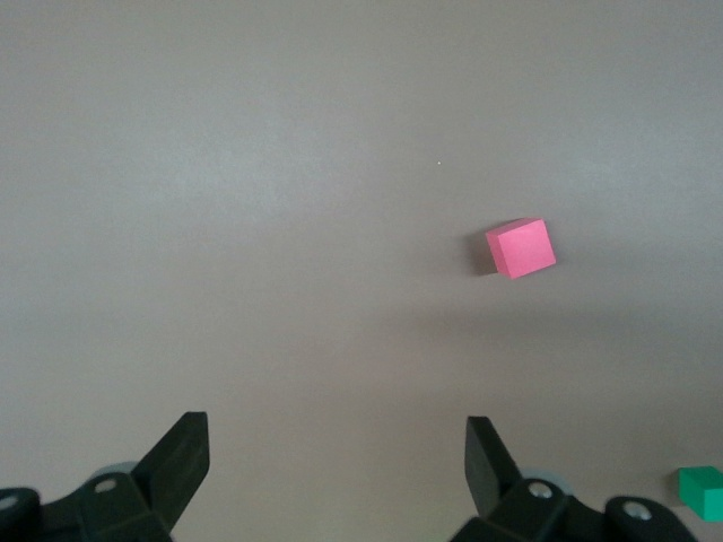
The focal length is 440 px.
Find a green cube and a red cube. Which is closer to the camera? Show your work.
Green cube: at (703, 490), depth ≈ 60.6 cm
Red cube: at (522, 248), depth ≈ 54.6 cm
Comparison: 54.6 < 60.6
Closer to the camera: red cube
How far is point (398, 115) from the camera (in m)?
0.58
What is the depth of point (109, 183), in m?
0.61
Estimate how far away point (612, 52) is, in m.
0.56
